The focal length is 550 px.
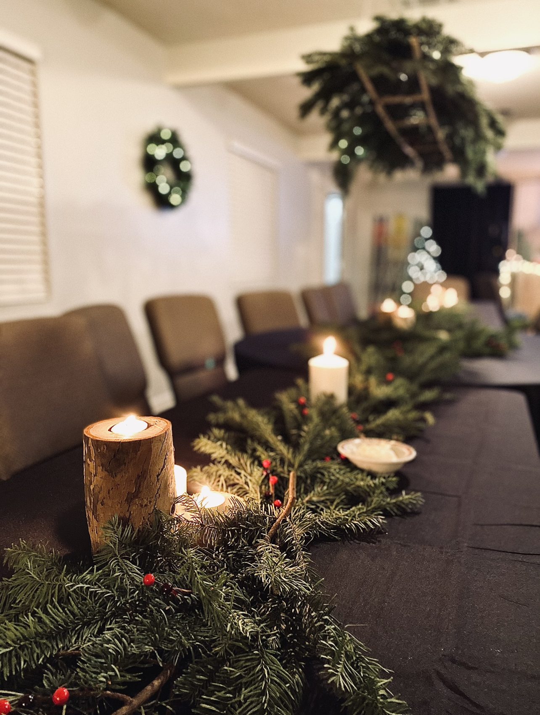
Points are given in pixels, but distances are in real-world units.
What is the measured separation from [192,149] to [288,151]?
7.14 feet

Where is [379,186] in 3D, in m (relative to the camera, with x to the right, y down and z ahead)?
(1.72, -2.67, 8.52)

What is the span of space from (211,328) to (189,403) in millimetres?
981

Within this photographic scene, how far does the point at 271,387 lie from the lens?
4.62 feet

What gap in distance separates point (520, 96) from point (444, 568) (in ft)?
16.9

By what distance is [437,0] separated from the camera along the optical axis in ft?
9.11

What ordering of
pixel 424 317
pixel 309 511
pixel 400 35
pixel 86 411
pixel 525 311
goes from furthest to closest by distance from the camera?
pixel 525 311
pixel 424 317
pixel 400 35
pixel 86 411
pixel 309 511

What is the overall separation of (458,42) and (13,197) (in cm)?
207

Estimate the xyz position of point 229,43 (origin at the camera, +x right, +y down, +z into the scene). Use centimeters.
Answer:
(-25, -199, 345)

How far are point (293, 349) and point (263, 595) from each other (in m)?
1.24

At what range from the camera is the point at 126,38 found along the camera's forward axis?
3342 millimetres

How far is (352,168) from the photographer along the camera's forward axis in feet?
8.65

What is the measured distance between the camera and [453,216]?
8.68m

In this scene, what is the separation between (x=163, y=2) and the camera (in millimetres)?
3041

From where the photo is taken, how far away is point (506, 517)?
73 centimetres

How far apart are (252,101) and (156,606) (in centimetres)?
522

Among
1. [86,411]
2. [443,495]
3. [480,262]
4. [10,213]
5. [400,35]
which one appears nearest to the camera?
[443,495]

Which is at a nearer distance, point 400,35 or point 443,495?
point 443,495

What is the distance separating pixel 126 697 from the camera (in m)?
0.39

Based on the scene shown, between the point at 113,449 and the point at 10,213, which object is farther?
the point at 10,213

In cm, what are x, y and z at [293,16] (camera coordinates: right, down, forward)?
(14, -195, 312)

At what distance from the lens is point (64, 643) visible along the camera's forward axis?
433 millimetres
